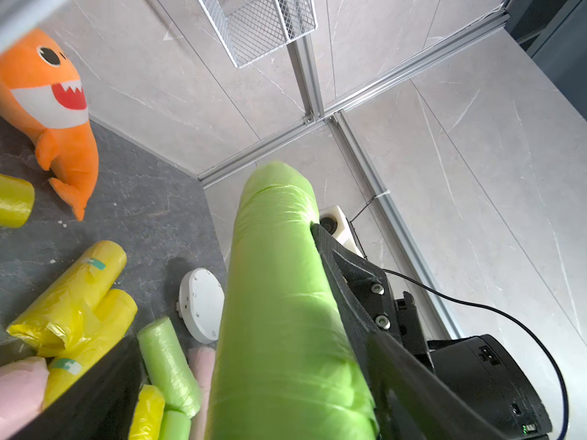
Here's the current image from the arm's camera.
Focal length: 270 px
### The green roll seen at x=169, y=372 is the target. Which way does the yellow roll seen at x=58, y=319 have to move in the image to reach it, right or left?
right

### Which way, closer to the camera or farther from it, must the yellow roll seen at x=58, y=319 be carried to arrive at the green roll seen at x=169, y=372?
farther

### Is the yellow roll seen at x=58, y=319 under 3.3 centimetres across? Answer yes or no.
no

